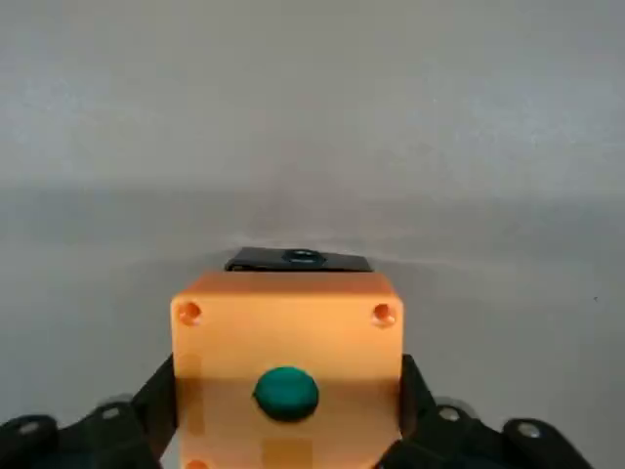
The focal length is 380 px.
Input: 50 millimetres wide hole, the green button near <285, 394> pass or not
Yes or no?
Output: Yes.
Input: Let me know the depth of the green button near <285, 394>. I need it in millimeters. Tell me briefly.
Output: Around 126 millimetres.
Input: how far is it the green button near <285, 394> to the orange box near <235, 342>
I need it in millimeters. Tell me briefly.
Output: Approximately 24 millimetres.
